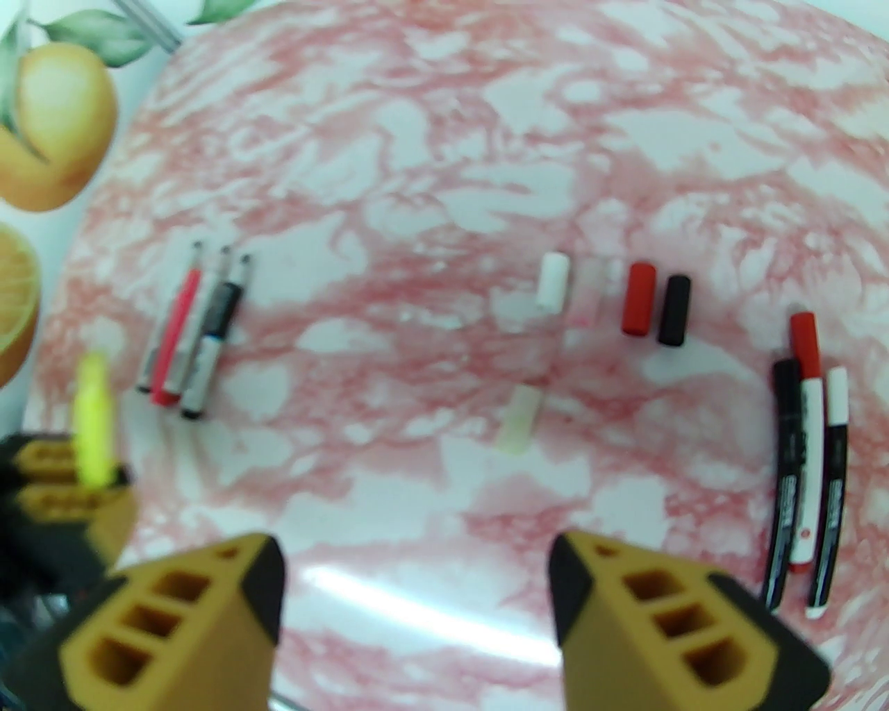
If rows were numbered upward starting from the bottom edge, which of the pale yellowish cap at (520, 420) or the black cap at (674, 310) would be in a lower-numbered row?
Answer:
the pale yellowish cap
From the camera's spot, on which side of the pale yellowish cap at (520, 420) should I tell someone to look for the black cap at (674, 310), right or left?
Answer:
right
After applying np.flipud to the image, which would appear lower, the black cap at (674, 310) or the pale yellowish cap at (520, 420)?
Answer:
the black cap
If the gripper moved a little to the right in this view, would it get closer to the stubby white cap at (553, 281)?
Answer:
yes
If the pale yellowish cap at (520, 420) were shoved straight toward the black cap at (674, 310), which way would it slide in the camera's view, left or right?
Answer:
right
